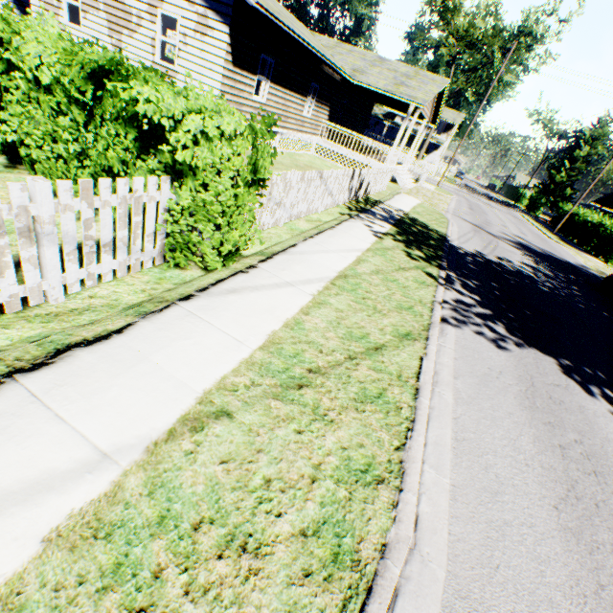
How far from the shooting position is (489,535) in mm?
2773

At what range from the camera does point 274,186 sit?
6.24 m

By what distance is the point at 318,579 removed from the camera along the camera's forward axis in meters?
2.01

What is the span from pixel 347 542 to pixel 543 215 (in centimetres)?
7695

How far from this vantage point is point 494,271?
10805 mm

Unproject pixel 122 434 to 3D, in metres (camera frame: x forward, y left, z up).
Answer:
(2.34, 1.41, -0.98)

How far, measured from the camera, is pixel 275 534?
2137 mm

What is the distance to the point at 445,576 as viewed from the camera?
7.84ft

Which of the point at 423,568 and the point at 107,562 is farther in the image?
the point at 423,568

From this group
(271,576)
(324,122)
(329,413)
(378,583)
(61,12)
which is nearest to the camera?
(271,576)

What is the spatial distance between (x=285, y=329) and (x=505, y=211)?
41965 mm

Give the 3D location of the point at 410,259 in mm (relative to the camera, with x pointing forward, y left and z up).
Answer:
(8375, -2840, 1296)

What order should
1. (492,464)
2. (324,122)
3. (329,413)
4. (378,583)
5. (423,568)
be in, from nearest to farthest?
(378,583), (423,568), (329,413), (492,464), (324,122)

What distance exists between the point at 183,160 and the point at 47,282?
189 cm

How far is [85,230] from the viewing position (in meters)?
3.17

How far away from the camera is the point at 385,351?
439cm

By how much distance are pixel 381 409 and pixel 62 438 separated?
9.47 ft

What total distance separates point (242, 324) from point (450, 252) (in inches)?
377

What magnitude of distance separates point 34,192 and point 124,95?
1537 millimetres

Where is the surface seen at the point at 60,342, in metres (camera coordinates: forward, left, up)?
(2.81, 2.25, -0.33)

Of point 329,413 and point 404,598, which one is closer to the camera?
point 404,598

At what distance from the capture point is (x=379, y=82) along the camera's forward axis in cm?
1770

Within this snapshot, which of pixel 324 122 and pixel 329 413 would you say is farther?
pixel 324 122
